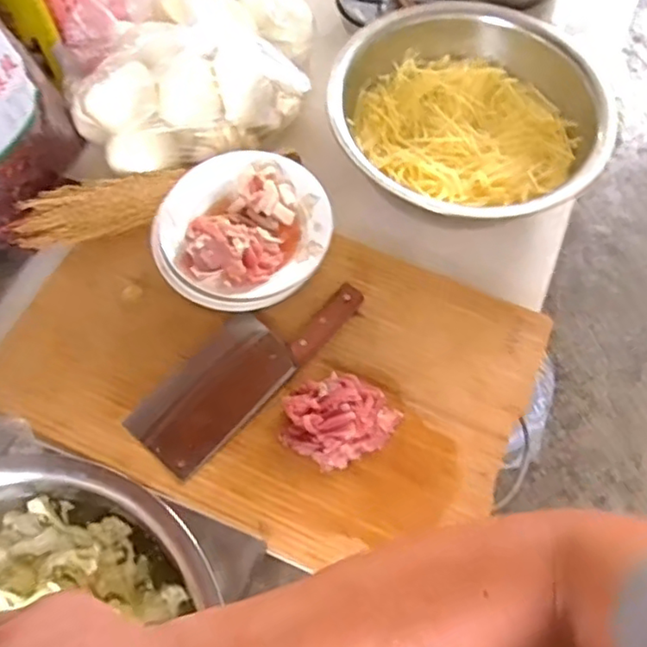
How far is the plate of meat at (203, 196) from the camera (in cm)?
74.2
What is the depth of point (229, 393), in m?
0.698
